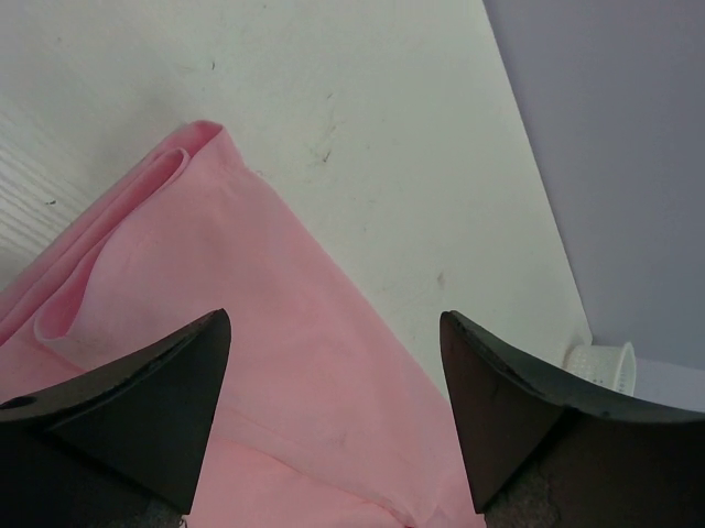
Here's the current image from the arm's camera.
### Would moving the gripper 2 cm in its pointing direction leave it still before the fabric at pixel (334, 431)?
Yep

### Q: lateral offset of the fabric at pixel (334, 431) from the end effector's fingertips. Answer in a sentence.
The horizontal offset in the image from the tool tip to the fabric at pixel (334, 431) is 0.8 cm to the left.

